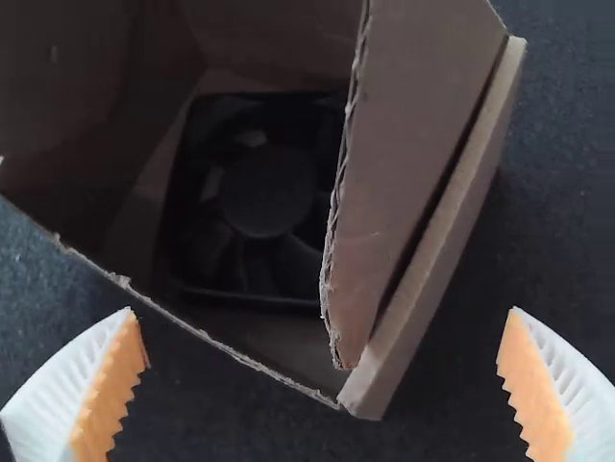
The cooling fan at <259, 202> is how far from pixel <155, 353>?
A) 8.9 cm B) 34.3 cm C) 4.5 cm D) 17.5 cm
A
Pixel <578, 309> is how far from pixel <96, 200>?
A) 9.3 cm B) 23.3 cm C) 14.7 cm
B
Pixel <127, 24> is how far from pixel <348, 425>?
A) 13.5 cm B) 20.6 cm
B
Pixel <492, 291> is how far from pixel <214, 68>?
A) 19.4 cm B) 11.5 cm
A
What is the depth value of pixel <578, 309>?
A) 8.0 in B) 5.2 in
A
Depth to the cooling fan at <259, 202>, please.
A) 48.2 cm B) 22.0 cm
B
